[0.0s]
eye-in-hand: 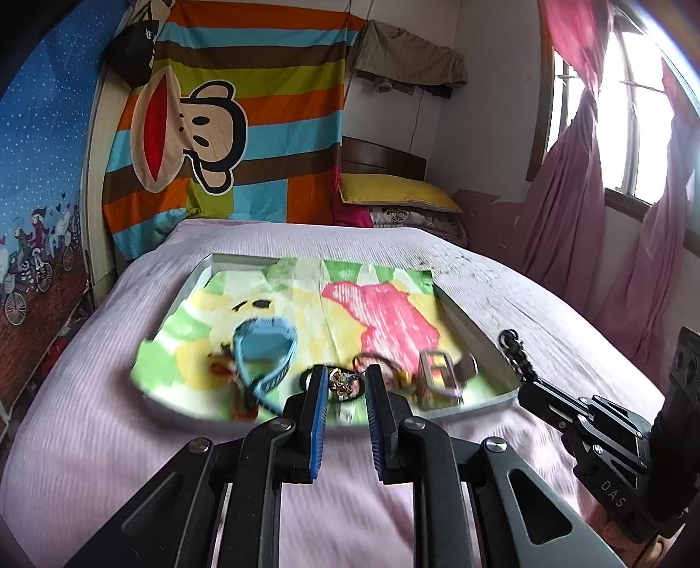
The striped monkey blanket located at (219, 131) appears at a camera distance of 107.8 cm.
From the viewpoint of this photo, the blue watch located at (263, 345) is 21.5 cm away.
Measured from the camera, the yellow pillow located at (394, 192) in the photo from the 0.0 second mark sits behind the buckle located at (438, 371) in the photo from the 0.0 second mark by 99.0 cm.
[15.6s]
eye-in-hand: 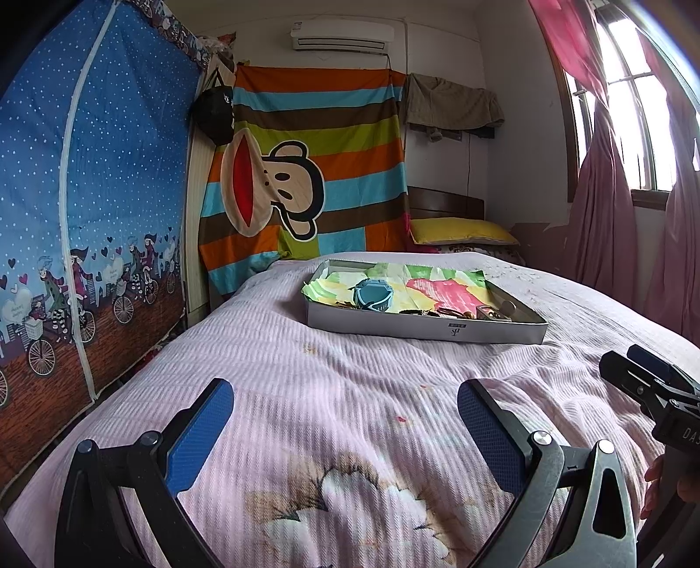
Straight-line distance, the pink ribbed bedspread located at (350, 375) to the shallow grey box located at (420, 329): 12.0 cm.
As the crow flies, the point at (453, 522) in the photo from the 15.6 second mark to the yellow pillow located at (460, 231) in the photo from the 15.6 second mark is 147.6 cm.
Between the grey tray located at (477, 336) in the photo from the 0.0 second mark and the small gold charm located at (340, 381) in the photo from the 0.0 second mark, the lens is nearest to the small gold charm.
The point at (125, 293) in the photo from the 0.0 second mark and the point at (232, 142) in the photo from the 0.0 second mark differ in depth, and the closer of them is the point at (125, 293) in the photo from the 0.0 second mark.
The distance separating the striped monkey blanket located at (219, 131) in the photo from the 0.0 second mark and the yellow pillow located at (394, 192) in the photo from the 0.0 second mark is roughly 97.7 cm.
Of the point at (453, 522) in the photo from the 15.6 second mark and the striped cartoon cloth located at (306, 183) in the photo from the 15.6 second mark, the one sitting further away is the striped cartoon cloth located at (306, 183) in the photo from the 15.6 second mark.
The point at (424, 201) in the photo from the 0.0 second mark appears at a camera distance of 123.4 cm.
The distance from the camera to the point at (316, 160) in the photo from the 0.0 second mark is 128.4 cm.
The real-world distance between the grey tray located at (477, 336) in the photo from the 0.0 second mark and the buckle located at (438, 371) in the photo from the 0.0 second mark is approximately 12.4 cm.
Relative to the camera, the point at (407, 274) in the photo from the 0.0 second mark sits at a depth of 41.2 cm.
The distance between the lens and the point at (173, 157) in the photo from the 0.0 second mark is 90.7 cm.
